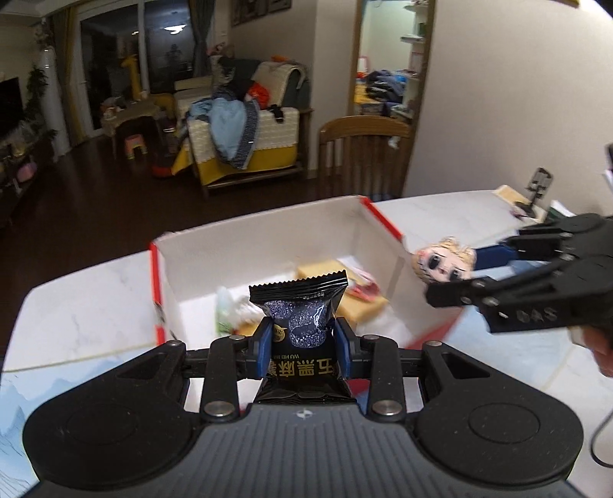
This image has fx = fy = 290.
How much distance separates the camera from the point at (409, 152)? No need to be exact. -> 112 cm.
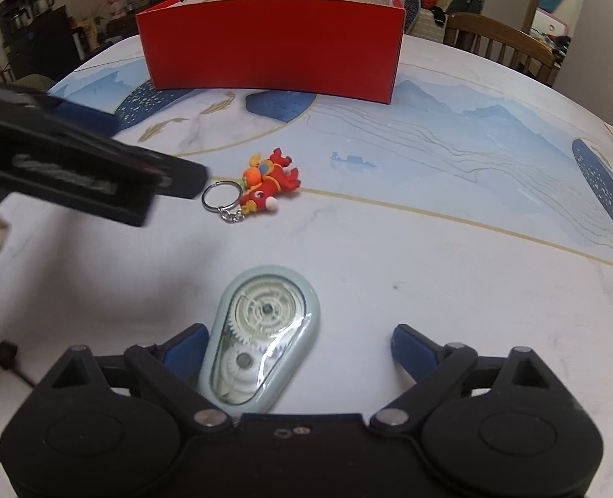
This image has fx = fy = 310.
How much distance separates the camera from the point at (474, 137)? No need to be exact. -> 27 cm.
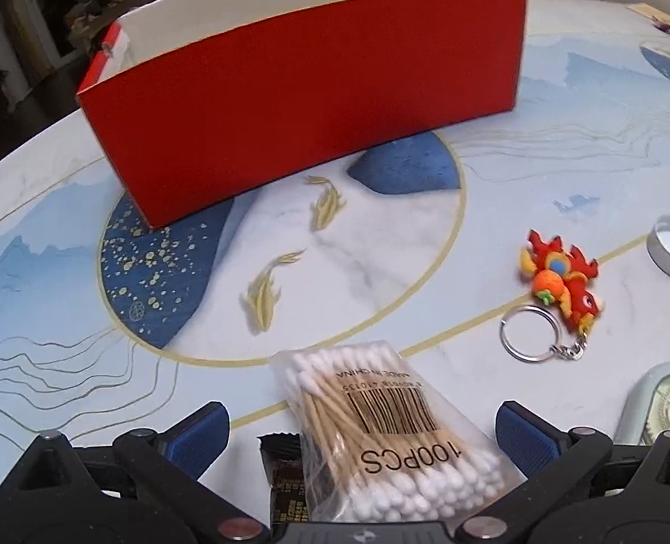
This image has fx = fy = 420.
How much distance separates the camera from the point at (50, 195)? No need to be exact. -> 32 cm.
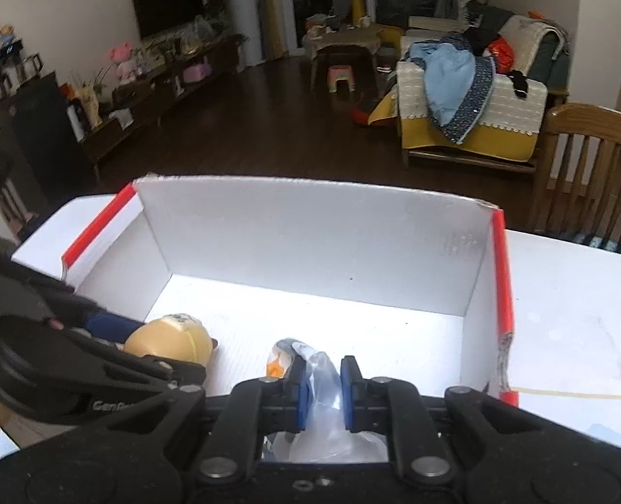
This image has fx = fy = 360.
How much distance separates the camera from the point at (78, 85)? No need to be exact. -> 212 cm.
